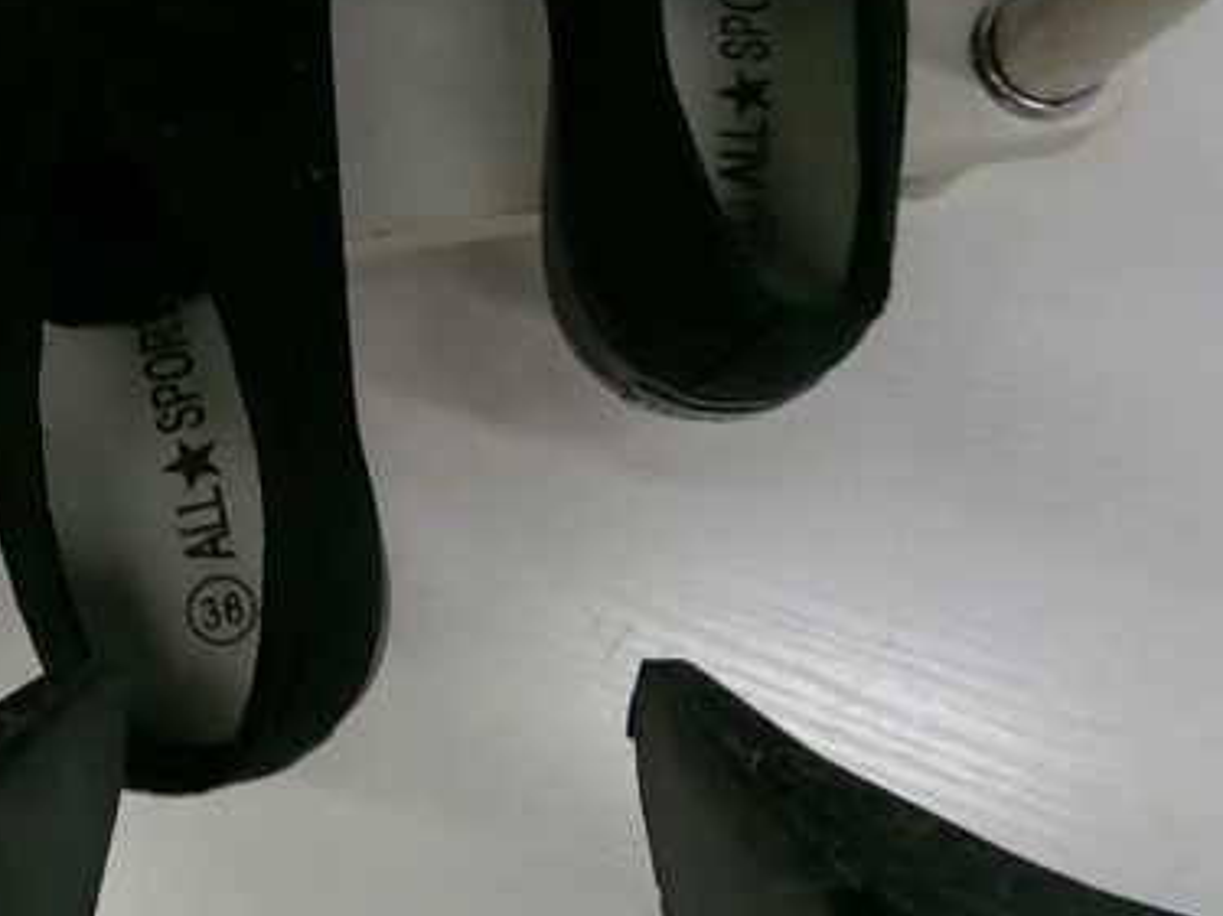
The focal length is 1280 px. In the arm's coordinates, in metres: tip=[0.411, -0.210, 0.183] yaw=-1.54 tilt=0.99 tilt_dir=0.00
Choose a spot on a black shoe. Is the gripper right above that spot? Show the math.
Black shoe: at (719, 79)
Spot straight below the gripper: (373, 680)
Offset right in the picture ≈ 0.068 m
Offset up in the picture ≈ 0.116 m
Picture right, in the arm's axes = (cos(yaw), sin(yaw)) = (cos(-1.54), sin(-1.54)) = (0.031, -1.000)
Picture up, in the arm's axes = (-sin(yaw), cos(yaw)) = (1.000, 0.031)
Move = offset right * picture right + offset up * picture up = 0.068 * (0.031, -1.000) + 0.116 * (1.000, 0.031) = (0.118, -0.064) m
Goal = tip + move = (0.411, -0.210) + (0.118, -0.064) = (0.529, -0.274) m
Length of the move = sqrt(0.118^2 + (-0.064)^2) = 0.134 m
Lined up (within 0.02 m)? 0.134 >= 0.02, so no
